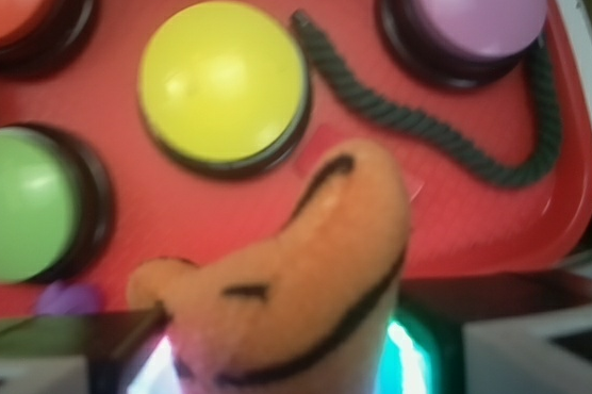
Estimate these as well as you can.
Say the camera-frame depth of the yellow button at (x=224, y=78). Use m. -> 0.146 metres
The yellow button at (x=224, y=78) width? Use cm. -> 7.2 centimetres
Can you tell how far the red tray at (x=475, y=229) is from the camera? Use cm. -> 19.0 centimetres
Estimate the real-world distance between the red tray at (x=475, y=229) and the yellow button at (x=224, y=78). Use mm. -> 154 millimetres
